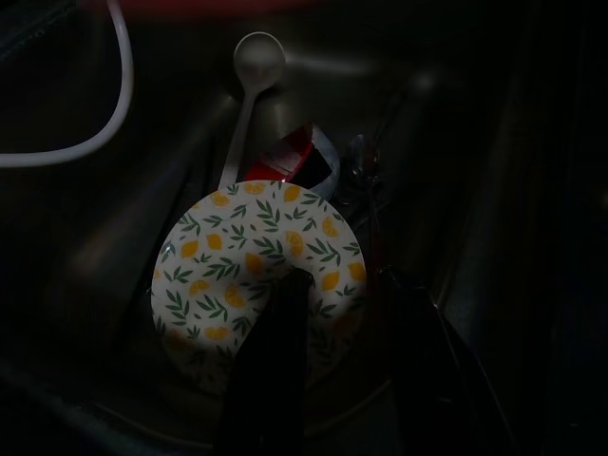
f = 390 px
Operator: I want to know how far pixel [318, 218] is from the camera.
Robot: 343 mm
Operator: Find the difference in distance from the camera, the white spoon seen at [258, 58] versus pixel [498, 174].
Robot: 344 mm
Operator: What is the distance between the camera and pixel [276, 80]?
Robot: 527 mm
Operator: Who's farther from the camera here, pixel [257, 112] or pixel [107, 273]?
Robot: Pixel [257, 112]
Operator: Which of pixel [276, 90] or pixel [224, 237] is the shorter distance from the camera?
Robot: Pixel [224, 237]
